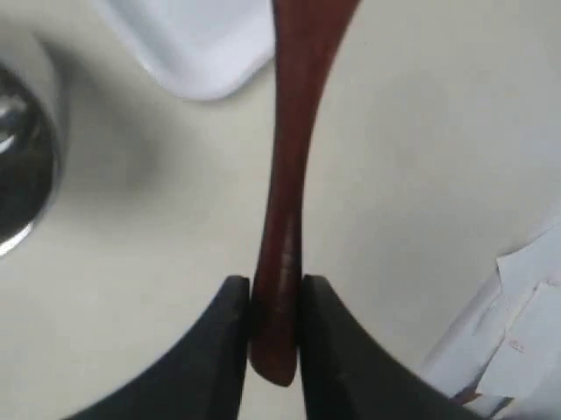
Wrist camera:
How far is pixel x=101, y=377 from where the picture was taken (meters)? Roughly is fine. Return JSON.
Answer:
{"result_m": 0.27}
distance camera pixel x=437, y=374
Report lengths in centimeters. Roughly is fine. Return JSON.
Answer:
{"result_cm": 45}
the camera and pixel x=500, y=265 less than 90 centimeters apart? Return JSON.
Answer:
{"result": true}
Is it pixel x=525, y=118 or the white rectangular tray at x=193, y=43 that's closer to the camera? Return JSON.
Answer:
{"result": "white rectangular tray at x=193, y=43"}
